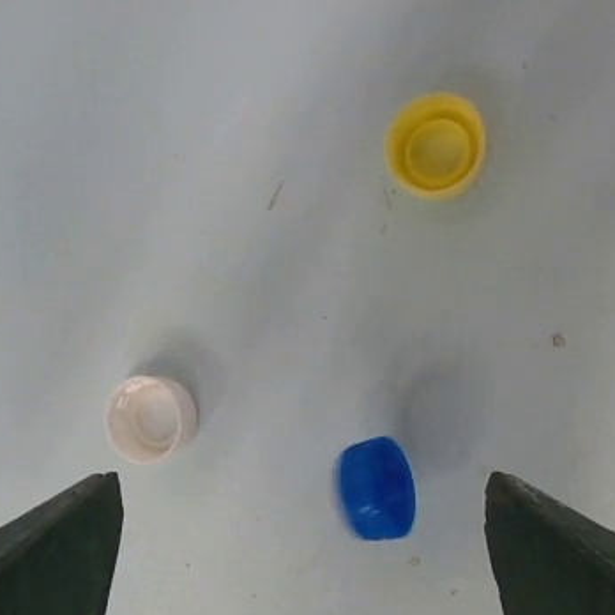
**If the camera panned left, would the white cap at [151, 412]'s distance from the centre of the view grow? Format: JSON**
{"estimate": "no"}

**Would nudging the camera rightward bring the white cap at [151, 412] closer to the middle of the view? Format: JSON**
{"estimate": "no"}

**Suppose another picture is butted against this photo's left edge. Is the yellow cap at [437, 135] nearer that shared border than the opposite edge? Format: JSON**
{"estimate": "no"}

